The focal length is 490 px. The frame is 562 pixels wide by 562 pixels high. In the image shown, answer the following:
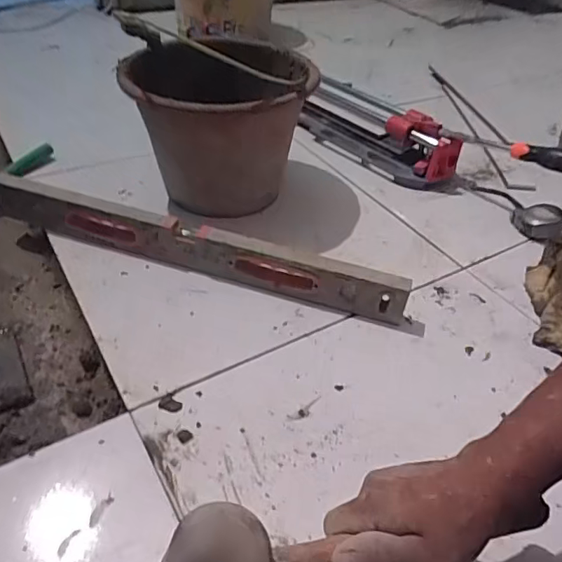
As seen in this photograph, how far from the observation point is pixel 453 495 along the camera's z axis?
318 mm

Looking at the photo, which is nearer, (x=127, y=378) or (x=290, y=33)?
(x=127, y=378)

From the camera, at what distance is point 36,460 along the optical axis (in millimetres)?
454

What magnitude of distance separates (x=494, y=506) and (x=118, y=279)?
50.1cm

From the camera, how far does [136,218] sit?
2.147ft

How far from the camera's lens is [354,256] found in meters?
0.713

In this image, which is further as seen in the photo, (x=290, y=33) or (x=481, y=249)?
(x=290, y=33)

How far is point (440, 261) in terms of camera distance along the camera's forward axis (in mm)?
731

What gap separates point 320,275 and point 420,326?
0.141 m

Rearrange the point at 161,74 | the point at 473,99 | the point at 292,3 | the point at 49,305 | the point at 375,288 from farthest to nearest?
the point at 292,3
the point at 473,99
the point at 161,74
the point at 49,305
the point at 375,288

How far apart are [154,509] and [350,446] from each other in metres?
0.190

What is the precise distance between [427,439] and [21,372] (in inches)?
17.95

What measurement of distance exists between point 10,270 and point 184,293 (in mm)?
270

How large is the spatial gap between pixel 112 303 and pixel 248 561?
41.1 centimetres

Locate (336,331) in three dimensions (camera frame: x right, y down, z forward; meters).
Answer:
(0.068, 0.061, 0.604)

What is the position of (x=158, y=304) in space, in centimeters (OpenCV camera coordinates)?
(-15.3, 2.9, 61.6)

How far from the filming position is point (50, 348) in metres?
0.607

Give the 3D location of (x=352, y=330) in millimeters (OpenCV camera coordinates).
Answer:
(89, 61, 615)

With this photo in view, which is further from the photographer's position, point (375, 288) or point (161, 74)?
point (161, 74)

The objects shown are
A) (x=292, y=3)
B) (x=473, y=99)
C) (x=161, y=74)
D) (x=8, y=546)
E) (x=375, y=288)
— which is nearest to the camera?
(x=8, y=546)

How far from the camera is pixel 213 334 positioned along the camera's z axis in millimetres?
583

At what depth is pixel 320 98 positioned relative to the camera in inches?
41.25

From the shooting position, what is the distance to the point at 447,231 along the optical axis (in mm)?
796
